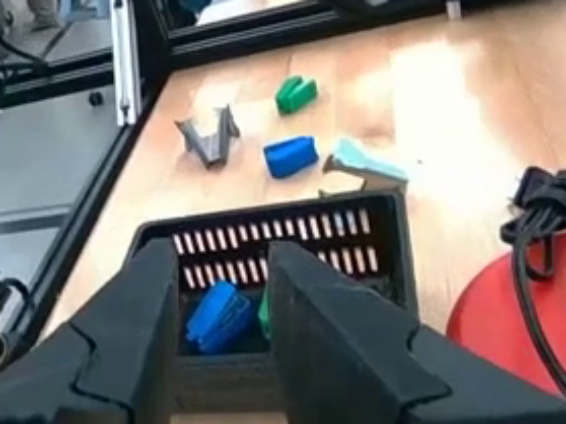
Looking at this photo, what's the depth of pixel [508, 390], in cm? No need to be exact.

Roughly 7 cm.

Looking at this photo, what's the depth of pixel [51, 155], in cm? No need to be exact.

Roughly 239 cm.

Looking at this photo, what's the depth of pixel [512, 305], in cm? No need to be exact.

Roughly 33 cm.

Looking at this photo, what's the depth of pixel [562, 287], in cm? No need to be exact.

Roughly 33 cm.

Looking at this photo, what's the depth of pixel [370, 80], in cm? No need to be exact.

Roughly 59 cm.

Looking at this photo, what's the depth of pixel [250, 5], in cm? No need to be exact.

Roughly 78 cm.

